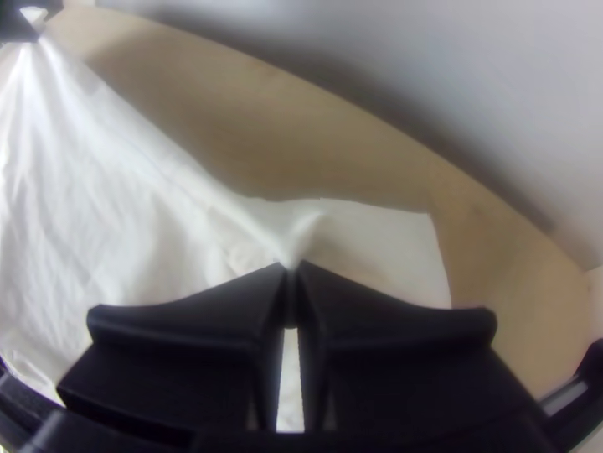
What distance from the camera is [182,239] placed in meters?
0.223

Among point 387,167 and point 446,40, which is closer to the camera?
point 387,167

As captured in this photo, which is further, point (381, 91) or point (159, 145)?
point (381, 91)

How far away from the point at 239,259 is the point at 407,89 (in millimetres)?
420

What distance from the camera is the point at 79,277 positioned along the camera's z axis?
20.1cm

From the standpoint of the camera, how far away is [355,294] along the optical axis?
0.211 ft

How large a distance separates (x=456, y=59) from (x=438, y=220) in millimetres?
275

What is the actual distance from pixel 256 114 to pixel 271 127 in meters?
0.024

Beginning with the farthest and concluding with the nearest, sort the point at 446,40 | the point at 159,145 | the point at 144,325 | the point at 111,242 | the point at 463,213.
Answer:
the point at 446,40
the point at 463,213
the point at 159,145
the point at 111,242
the point at 144,325

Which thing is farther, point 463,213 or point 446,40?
point 446,40

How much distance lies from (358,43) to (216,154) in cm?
33.9

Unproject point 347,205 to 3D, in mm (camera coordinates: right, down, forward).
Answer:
(42, -18, 260)

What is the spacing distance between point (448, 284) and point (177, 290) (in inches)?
9.56

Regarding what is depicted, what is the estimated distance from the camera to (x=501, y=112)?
1.208 ft

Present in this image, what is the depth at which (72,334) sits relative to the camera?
183mm

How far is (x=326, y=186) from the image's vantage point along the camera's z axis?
269mm

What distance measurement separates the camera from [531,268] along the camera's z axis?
273 millimetres

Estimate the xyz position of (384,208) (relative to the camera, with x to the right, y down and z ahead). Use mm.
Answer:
(80, -16, 270)

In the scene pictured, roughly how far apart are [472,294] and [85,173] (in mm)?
415

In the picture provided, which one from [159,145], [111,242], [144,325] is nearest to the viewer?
[144,325]

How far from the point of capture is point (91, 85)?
0.843ft

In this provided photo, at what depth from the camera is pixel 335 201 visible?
0.263 metres

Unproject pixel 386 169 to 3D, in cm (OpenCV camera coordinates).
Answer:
(8.9, -5.8, 28.6)
